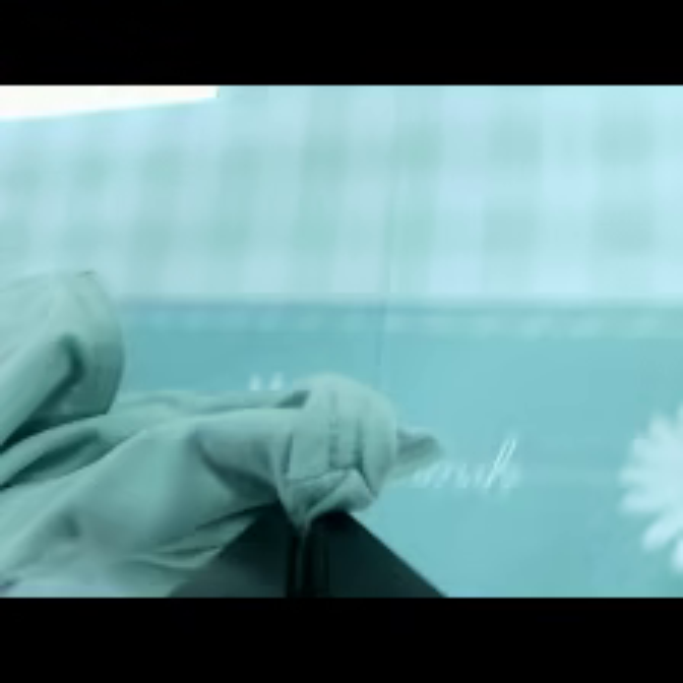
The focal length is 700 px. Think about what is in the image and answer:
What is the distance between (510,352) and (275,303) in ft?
0.63

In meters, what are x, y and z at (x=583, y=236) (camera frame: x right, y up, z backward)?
(0.209, 0.105, -0.509)

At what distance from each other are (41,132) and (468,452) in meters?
0.52

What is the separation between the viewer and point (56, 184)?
684 mm

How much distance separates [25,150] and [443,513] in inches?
21.23

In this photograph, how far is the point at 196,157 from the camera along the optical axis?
0.64 meters

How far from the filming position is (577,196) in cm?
51.8

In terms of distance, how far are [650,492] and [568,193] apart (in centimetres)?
22.3

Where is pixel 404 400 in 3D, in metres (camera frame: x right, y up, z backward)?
(0.081, -0.015, -0.525)

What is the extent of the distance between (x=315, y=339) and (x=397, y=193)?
0.14m

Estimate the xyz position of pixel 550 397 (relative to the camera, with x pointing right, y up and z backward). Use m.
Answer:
(0.178, -0.012, -0.490)

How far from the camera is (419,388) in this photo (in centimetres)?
52.0

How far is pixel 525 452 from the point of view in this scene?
1.596 feet

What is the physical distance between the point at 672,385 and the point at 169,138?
1.551 feet

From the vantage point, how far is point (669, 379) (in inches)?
18.45

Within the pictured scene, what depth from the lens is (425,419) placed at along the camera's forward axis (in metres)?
0.52

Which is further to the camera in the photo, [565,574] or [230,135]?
[230,135]

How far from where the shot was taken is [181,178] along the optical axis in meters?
0.64

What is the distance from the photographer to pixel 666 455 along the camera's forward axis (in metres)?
0.46
